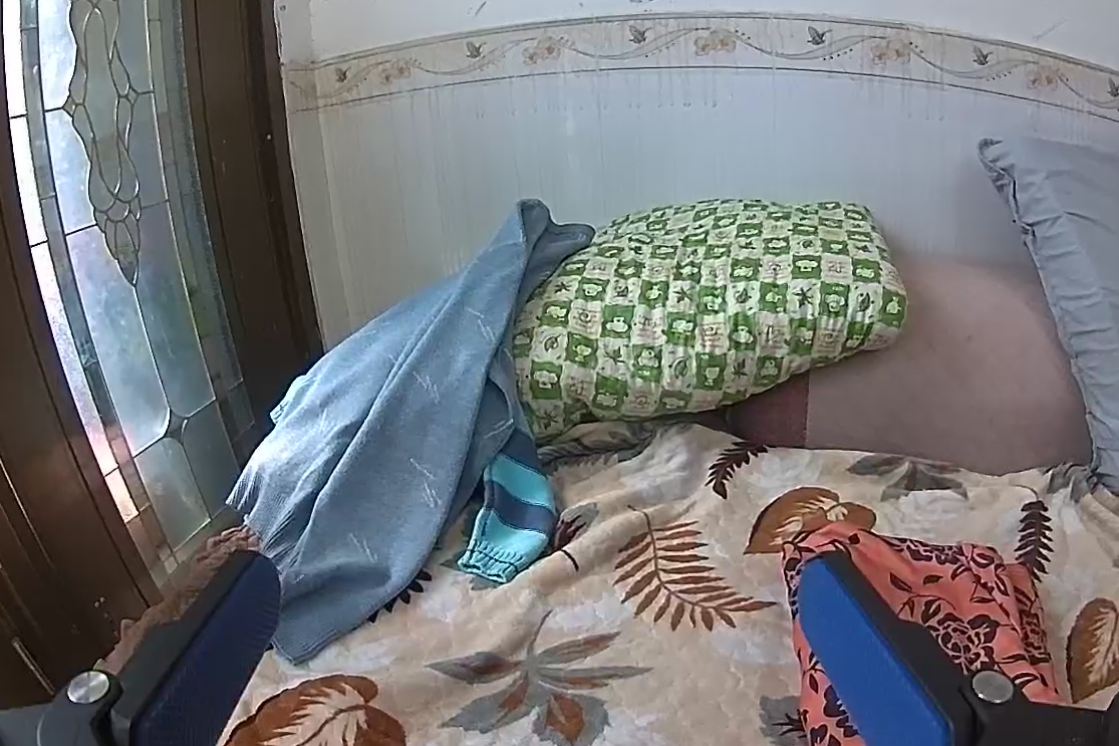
the teal striped cuff width estimate - 85 millimetres
the teal striped cuff camera depth - 635 millimetres
the light blue garment z distance from camera - 660 millimetres
